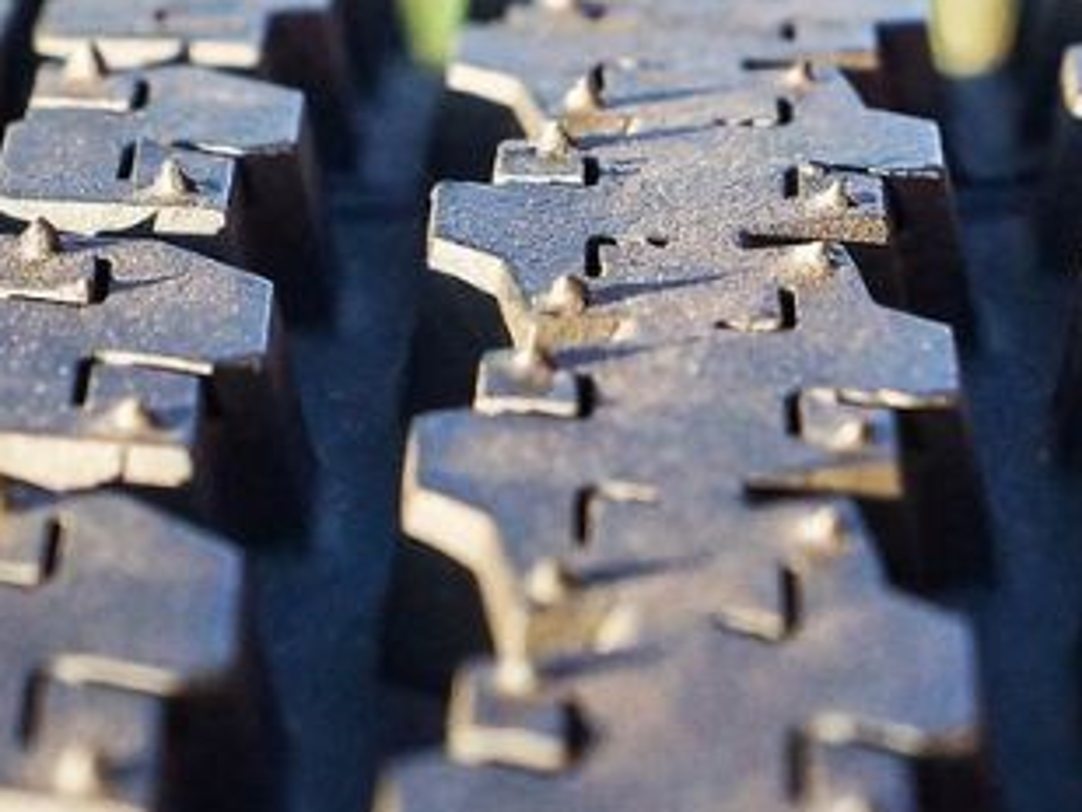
The distance between the lens and the tread block seen at (684, 439) is 24.1 centimeters.
The physical length of the tread block seen at (684, 439) comes to roughly 3.9 centimeters.
